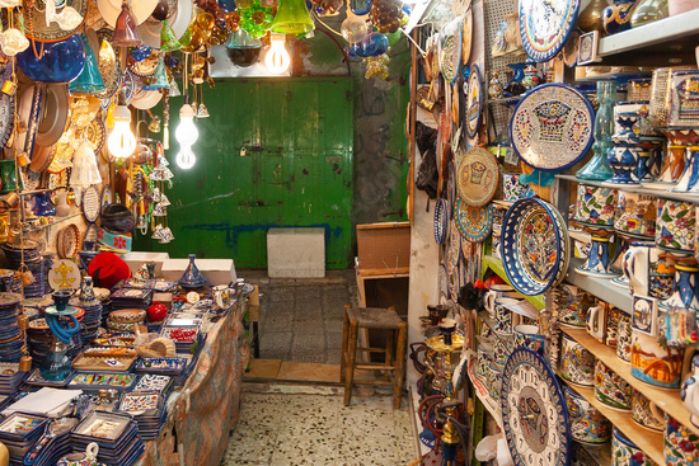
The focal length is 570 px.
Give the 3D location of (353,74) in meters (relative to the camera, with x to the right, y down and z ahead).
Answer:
(0.03, -2.06, 7.34)

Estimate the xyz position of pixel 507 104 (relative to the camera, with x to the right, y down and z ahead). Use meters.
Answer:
(0.63, -0.53, 2.42)

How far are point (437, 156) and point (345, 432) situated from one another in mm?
1945

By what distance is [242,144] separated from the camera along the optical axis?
7.31 meters

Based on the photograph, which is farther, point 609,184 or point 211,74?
point 211,74

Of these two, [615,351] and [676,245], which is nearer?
[676,245]

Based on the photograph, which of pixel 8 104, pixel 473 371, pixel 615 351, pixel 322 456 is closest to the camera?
pixel 615 351

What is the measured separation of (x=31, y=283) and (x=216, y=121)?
485 centimetres

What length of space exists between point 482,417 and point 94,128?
9.56 ft

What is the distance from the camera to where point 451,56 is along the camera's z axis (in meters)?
3.17

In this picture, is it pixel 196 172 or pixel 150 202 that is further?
pixel 196 172

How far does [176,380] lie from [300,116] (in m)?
5.20

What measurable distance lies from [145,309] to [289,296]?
3.52m

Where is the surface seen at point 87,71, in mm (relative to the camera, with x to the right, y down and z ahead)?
(-1297, -795, 2628)

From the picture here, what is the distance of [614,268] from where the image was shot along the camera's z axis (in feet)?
4.75

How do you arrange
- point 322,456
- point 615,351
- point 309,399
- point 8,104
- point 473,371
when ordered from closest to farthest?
point 615,351 < point 8,104 < point 473,371 < point 322,456 < point 309,399

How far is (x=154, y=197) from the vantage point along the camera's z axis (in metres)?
4.98

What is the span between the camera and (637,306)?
1176 mm

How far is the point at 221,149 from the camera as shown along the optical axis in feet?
24.0

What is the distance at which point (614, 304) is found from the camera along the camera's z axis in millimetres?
1319

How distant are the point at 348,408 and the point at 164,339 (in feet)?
5.90

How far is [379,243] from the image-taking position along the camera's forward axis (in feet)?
17.1

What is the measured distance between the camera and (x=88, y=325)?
9.13 ft
